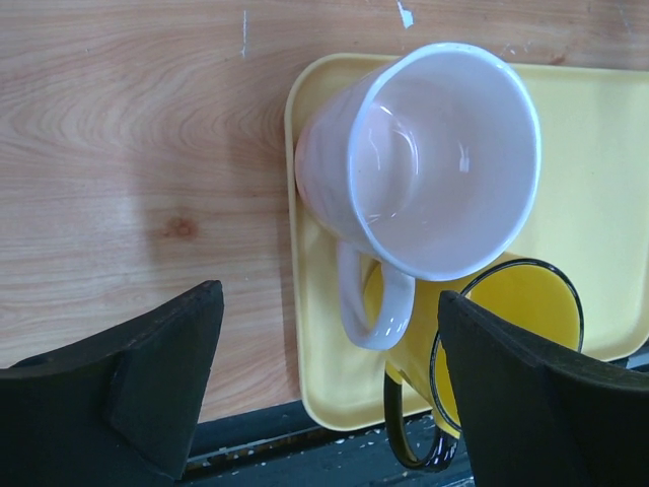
<question>Please estimate the fingertips' distance from the yellow tray at (586, 225).
A) 248 mm
B) 134 mm
C) 73 mm
D) 40 mm</question>
<answer>A)</answer>
<question>Estimate the straight-line distance from the gripper tips to the yellow cup at (525, 291).
A) 81 mm
B) 56 mm
C) 167 mm
D) 116 mm</question>
<answer>D)</answer>
